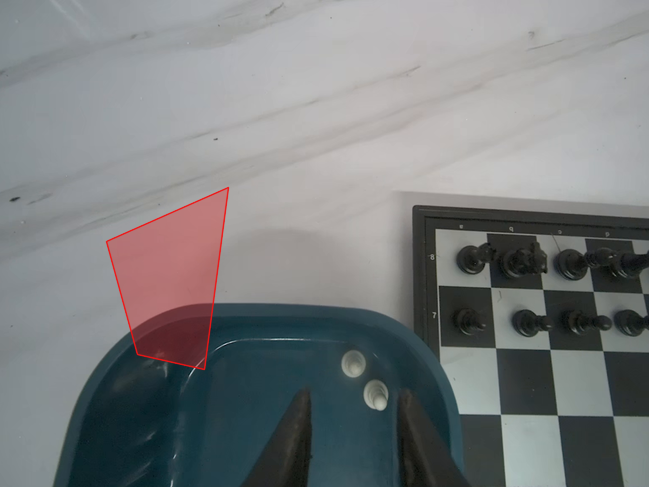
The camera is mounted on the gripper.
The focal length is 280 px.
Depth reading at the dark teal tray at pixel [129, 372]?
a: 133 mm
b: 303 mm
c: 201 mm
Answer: a
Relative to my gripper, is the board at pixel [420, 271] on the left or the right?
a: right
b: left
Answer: a
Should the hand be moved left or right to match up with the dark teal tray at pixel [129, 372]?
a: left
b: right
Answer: a
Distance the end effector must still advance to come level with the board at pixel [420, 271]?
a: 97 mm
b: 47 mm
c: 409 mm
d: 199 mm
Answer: a
